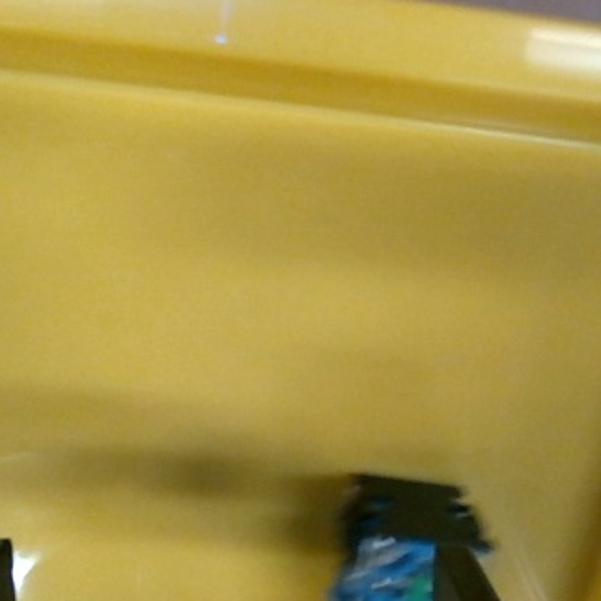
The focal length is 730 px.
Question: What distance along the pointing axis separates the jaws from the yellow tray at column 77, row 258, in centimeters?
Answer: approximately 2.3 cm

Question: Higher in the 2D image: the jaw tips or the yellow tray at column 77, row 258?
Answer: the yellow tray at column 77, row 258

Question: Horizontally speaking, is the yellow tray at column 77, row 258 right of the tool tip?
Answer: no

